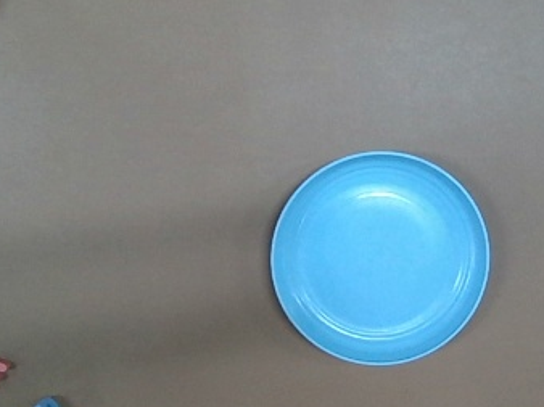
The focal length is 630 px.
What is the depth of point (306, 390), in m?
0.604
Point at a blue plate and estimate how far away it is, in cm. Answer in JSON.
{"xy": [380, 246], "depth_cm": 58.2}
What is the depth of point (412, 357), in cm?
57.3
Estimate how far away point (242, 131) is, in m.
0.569
